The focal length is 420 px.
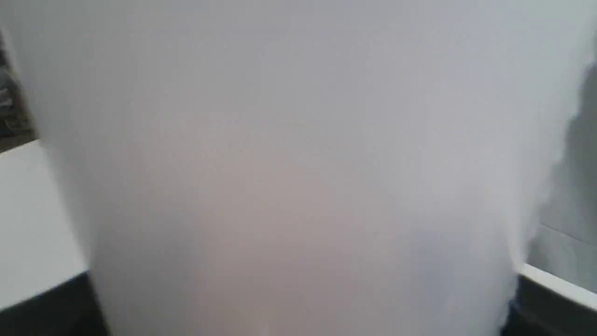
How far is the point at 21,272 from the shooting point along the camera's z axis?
0.498m

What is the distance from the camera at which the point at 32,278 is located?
0.491 metres

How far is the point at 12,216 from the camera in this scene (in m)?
0.588

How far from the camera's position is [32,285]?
482 mm

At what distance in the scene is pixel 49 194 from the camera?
25.07 inches

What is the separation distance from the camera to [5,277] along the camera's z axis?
490mm

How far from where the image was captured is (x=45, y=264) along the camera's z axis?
510mm

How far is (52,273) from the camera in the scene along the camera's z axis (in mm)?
499
